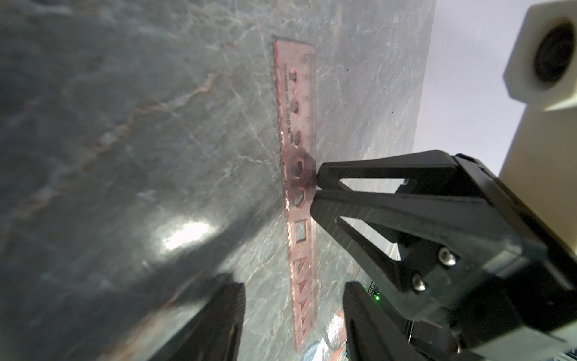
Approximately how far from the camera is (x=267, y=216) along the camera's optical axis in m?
0.106

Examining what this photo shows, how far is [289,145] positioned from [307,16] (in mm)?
60

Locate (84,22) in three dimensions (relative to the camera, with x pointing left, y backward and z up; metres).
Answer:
(0.045, -0.044, 0.032)

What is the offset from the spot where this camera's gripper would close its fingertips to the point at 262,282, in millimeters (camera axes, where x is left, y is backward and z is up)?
(16, -18, -4)

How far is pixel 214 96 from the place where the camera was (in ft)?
0.231

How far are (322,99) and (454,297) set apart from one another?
0.358ft

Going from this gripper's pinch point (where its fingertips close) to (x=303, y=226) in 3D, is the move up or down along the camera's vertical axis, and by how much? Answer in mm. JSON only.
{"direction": "up", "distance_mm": 20}

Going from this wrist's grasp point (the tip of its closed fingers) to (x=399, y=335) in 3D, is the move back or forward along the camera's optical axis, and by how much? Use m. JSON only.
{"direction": "back", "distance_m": 0.031}

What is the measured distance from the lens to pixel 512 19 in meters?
0.327

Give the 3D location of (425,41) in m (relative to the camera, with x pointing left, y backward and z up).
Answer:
(-0.232, -0.346, 0.218)

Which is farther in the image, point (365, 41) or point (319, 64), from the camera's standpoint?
point (365, 41)

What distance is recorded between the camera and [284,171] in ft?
0.357

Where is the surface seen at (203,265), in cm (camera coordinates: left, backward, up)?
(3.5, -8.0, -3.3)

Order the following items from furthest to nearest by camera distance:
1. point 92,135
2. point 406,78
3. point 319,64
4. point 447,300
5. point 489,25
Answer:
point 489,25
point 406,78
point 319,64
point 447,300
point 92,135

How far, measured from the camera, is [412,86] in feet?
1.076

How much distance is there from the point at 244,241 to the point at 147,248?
40 millimetres

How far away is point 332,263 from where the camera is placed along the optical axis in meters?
0.194

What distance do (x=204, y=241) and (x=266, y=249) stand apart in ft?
0.131

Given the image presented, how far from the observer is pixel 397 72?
0.242 meters

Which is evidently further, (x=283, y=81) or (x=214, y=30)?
(x=283, y=81)

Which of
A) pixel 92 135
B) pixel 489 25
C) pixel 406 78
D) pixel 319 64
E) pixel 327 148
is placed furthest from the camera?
pixel 489 25

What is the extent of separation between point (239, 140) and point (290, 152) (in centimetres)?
3.5

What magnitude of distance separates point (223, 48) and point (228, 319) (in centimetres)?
8.8

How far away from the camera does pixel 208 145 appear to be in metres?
0.072

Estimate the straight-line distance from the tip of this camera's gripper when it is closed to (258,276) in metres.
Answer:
0.022

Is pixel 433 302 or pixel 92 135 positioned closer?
pixel 92 135

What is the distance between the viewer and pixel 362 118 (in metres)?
0.183
